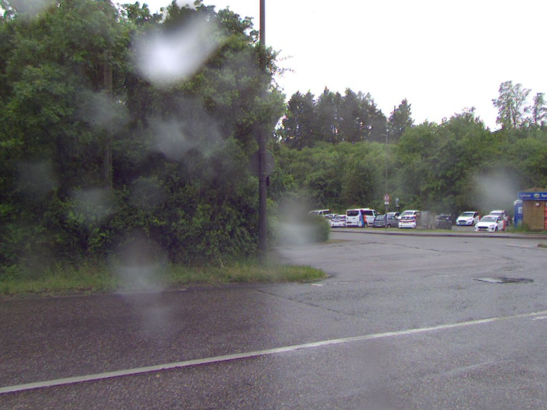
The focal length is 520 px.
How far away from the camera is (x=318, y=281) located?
1051cm

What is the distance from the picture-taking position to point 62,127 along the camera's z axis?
8928 millimetres

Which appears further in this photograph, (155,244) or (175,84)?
(155,244)

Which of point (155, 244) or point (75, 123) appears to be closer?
point (75, 123)

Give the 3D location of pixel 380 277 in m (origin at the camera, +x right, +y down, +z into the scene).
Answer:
(2.26, 1.50, 11.37)

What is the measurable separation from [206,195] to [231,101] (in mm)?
2051

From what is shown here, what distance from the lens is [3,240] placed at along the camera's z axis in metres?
9.62

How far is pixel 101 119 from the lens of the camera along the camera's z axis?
36.9ft

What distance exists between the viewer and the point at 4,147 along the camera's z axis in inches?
416

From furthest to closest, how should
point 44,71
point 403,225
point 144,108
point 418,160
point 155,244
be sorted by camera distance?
point 418,160
point 403,225
point 144,108
point 155,244
point 44,71

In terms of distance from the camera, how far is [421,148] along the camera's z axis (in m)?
77.9

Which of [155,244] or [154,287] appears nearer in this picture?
[154,287]

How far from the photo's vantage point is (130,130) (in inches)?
479

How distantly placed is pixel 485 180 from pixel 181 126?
55.8 meters

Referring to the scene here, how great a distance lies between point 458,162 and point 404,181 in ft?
28.3

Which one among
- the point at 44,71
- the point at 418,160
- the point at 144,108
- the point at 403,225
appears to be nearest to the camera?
the point at 44,71

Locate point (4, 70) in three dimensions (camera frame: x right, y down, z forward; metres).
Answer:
(-5.06, -2.43, 9.53)

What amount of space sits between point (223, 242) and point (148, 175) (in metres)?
2.21

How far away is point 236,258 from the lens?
1152 centimetres

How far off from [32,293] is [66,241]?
2.39 metres

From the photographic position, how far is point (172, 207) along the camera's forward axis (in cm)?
1144

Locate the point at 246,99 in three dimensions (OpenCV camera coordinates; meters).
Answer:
(-0.63, -2.36, 12.14)

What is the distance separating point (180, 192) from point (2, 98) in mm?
3970
